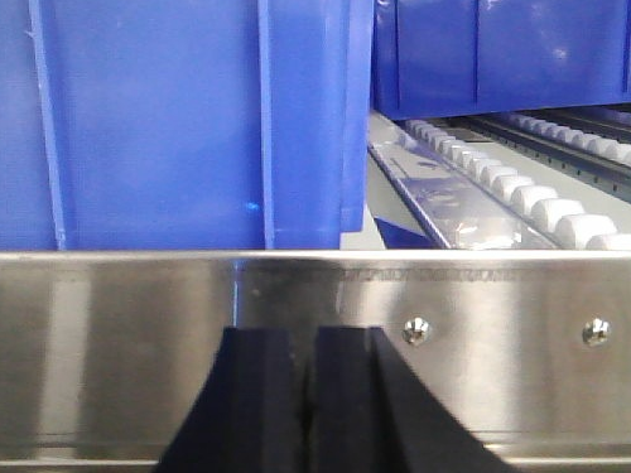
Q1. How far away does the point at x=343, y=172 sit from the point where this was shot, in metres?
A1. 0.242

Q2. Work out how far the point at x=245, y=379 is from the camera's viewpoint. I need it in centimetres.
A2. 9.4

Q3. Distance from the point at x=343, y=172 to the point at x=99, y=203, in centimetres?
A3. 9.1

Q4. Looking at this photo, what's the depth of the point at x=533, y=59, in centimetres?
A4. 76.6

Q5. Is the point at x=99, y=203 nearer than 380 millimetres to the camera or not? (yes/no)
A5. yes

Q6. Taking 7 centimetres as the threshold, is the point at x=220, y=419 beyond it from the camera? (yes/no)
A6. yes

